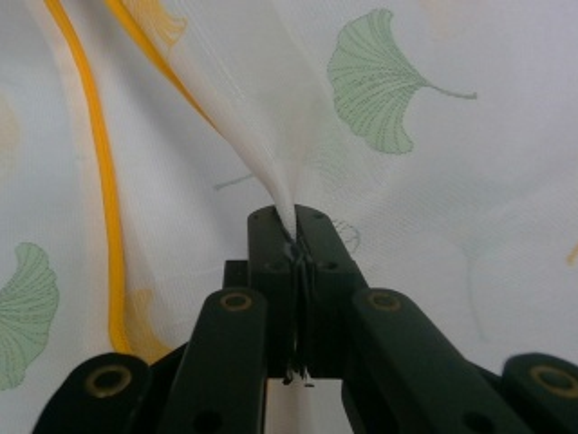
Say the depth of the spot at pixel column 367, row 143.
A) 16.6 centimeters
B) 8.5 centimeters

A)

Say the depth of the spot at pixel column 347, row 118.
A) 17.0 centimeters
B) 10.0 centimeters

A)

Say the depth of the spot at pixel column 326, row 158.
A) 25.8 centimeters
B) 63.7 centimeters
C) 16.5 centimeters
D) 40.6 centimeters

C)

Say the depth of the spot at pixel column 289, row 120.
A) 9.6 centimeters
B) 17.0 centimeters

B)

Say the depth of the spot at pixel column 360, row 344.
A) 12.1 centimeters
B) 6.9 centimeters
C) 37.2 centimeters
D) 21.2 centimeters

B)

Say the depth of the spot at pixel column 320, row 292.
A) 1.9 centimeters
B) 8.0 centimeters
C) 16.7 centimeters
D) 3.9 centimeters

B)

